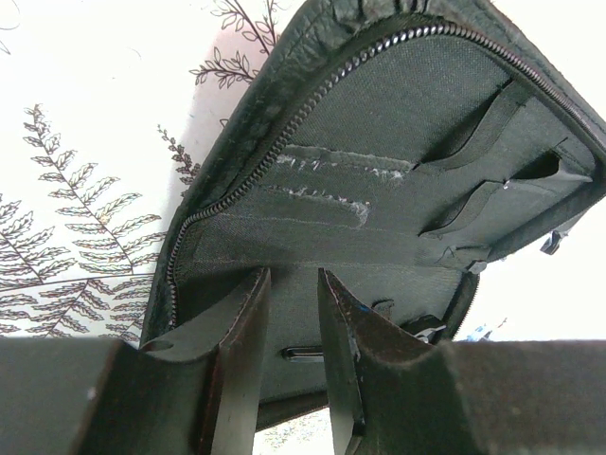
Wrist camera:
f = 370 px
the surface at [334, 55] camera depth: 8.6 cm
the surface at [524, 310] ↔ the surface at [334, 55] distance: 41.6 cm
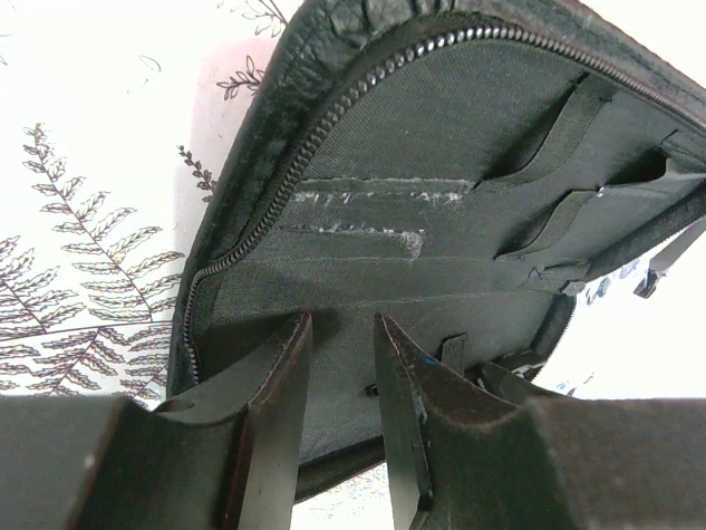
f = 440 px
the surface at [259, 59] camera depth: 10.2 cm
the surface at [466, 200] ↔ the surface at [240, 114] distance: 7.5 cm
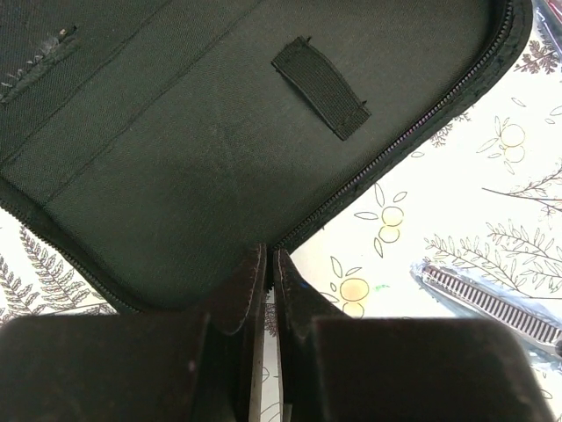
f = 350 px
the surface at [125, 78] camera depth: 14.4 cm
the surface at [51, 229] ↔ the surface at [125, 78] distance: 7.4 cm
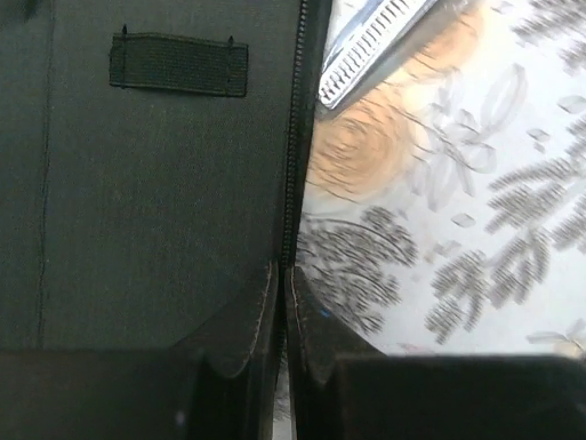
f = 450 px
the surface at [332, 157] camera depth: 14.5 cm
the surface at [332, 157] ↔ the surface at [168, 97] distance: 5.6 cm
